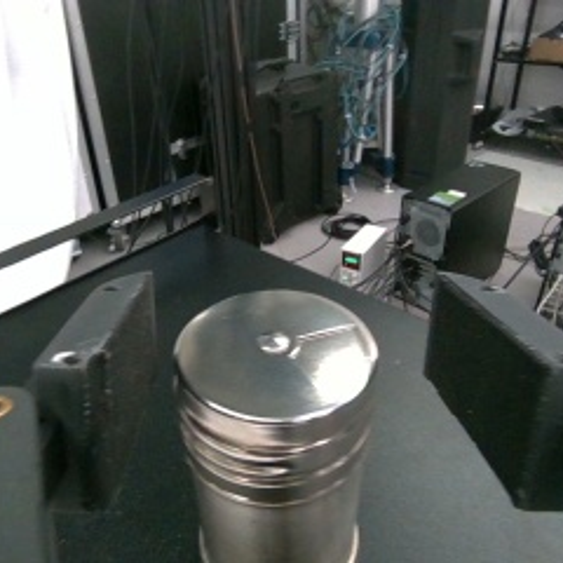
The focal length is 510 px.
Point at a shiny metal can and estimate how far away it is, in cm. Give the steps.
Pixel: (275, 353)
Opposite edges: (181, 426), (369, 426)
Apparent size = 369 - 181 = 188 px
True size: about 3.6 cm
Depth = focal length * true size / apparent size = 510 * 3.6 / 188 = 9.8 cm
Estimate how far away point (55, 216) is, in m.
1.74
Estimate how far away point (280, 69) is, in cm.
193.2
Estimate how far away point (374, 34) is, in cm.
200.9
